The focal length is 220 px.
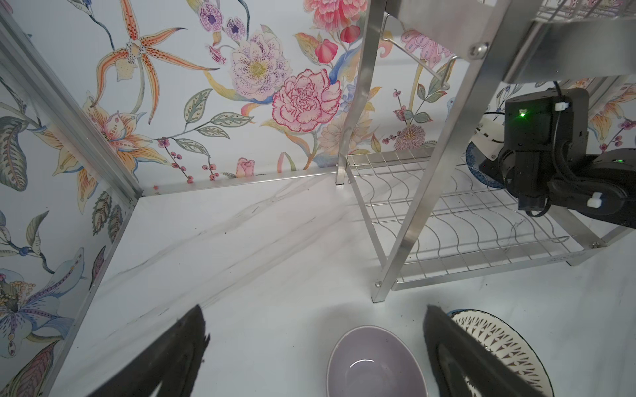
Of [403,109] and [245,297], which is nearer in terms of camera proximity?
[245,297]

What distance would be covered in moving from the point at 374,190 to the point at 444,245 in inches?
7.14

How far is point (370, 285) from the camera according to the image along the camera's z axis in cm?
39.1

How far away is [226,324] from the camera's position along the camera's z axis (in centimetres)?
35.1

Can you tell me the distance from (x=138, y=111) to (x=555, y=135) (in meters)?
0.662

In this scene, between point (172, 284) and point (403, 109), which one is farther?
point (403, 109)

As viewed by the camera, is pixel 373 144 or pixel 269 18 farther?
pixel 373 144

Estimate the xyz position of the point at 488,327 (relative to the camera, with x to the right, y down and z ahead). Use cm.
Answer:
(23.4, 16.9, 30.1)

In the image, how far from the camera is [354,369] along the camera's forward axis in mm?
311

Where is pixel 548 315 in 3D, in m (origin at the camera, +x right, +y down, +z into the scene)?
(0.377, 0.185, 0.359)

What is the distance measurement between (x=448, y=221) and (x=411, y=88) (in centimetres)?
29.9

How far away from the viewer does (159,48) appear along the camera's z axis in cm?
38.8

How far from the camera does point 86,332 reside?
0.343 meters

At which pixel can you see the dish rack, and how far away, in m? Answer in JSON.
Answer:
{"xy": [444, 148], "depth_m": 0.169}

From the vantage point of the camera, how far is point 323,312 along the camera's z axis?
1.192 feet

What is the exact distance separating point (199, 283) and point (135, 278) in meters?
0.116

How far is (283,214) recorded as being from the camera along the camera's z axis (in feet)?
1.612

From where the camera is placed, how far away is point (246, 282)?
39.4 centimetres
